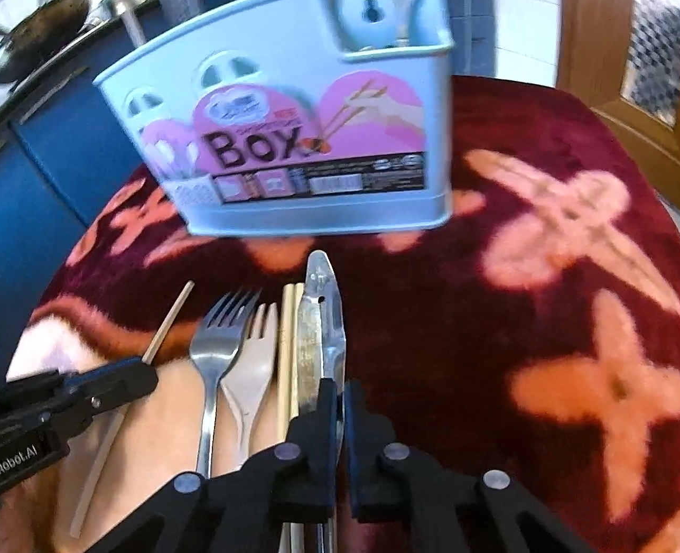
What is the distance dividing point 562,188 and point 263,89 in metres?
0.197

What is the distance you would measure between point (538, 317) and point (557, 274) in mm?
32

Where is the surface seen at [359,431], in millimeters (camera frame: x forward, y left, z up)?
(85, -6, -44)

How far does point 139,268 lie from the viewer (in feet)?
0.685

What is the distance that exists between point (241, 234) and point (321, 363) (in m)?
0.118

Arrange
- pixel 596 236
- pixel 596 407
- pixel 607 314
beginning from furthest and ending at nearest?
pixel 596 236 → pixel 607 314 → pixel 596 407

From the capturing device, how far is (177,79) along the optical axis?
122 mm

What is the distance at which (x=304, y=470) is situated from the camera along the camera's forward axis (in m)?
0.071

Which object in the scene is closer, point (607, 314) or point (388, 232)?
point (607, 314)

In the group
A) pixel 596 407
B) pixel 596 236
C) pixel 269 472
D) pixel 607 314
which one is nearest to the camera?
pixel 269 472

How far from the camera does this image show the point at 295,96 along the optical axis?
0.419 ft

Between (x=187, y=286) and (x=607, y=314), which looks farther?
(x=187, y=286)

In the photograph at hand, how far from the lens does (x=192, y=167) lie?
0.556ft

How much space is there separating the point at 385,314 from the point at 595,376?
10.3 centimetres

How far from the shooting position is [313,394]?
11.9 cm

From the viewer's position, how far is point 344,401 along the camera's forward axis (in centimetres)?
10.5

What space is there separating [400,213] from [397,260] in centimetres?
3.0

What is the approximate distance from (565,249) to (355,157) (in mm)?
126

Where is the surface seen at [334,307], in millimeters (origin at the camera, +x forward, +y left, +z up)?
(142, 2, -14)

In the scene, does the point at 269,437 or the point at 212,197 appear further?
the point at 212,197

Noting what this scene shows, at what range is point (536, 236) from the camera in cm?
16.0

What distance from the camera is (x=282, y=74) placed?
0.390 ft

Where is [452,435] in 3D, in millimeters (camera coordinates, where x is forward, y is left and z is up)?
(106, -43, -59)
